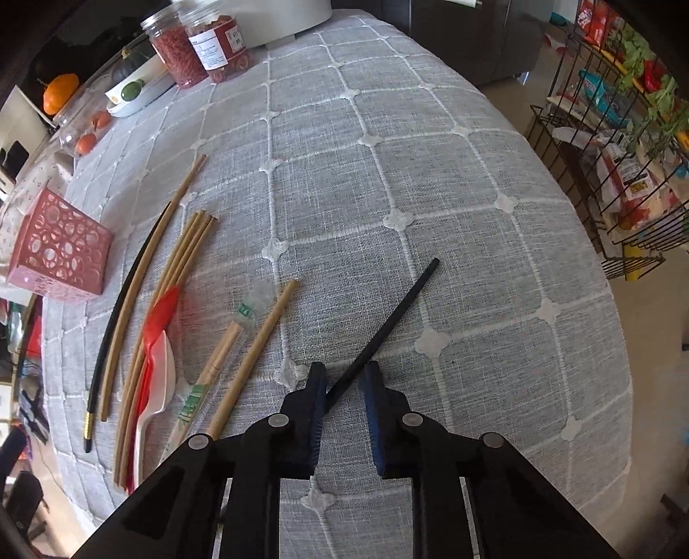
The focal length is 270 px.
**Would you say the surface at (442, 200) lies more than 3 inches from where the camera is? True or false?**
true

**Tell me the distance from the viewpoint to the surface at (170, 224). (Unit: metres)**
0.165 metres

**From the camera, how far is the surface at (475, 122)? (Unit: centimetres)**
15.4 centimetres

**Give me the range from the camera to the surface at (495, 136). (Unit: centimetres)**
14.9 centimetres

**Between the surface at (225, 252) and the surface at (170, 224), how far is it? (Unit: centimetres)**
6.8 centimetres

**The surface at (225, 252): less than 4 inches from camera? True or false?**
false

